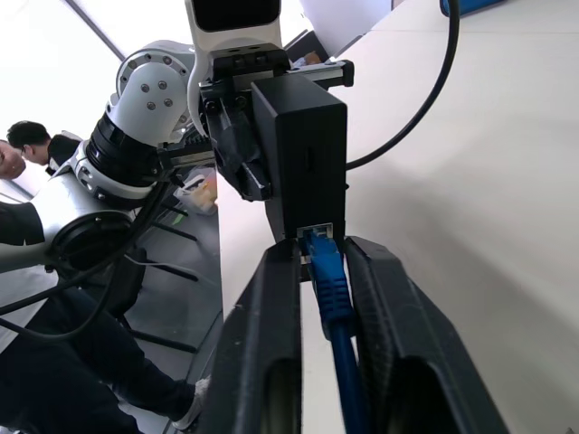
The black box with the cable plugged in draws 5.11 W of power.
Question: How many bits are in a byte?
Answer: Eight bits.

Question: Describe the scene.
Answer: A gripper's dark fingers are around a blue cable plugged into a black box, which another robot arm is holding. A pale table fills the right side. People can be seen in the background on the left.

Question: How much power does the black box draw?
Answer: 5.11 W

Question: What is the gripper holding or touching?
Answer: A blue cable's plug end.

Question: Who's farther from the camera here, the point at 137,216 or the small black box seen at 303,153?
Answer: the point at 137,216

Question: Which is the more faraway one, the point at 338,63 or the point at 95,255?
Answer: the point at 95,255

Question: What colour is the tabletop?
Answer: The tabletop is white.

